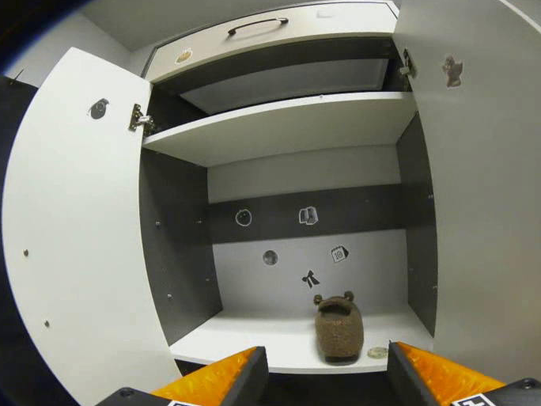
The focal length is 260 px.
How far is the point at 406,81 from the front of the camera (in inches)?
12.81

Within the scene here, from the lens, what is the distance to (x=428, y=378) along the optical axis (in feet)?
0.224

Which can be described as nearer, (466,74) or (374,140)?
(466,74)

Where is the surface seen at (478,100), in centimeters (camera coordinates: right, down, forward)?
(16.0, -10.6, 14.0)

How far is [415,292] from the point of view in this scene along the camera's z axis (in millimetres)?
446

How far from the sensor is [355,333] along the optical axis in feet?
1.031

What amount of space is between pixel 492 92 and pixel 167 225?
1.811 ft

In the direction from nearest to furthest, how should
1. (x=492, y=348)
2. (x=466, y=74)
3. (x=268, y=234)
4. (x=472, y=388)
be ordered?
(x=472, y=388)
(x=492, y=348)
(x=466, y=74)
(x=268, y=234)

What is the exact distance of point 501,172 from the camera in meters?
0.129

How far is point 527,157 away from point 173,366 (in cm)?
58.4

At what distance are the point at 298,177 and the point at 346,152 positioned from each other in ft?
0.458

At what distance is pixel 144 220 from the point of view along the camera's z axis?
1.399 feet

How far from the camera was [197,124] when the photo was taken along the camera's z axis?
1.332 ft

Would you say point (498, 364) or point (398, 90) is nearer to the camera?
point (498, 364)

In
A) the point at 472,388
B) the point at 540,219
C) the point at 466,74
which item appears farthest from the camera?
the point at 466,74

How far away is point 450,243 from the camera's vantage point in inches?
9.09

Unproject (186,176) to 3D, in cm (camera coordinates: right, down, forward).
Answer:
(-20.5, -7.7, 59.2)

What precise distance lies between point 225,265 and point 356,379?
475 mm

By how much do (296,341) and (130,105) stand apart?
0.579 meters

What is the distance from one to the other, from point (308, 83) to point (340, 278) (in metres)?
0.545

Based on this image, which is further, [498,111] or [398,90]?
[398,90]

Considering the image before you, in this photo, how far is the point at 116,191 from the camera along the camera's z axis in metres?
0.356

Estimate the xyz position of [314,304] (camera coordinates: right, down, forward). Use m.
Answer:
(0.104, 0.287, 0.583)
